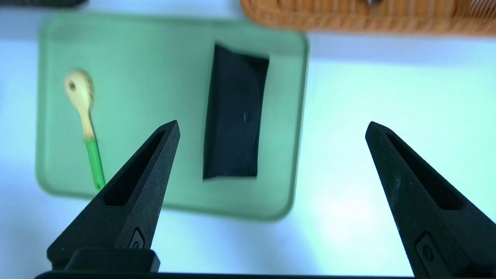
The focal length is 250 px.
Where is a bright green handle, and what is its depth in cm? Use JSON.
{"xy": [92, 146], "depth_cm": 35.9}
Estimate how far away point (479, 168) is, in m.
0.323
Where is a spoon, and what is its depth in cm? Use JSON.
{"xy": [78, 83], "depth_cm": 34.3}
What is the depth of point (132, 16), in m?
0.351
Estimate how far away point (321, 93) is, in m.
0.337
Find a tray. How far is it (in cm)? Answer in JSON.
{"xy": [143, 54], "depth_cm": 35.4}
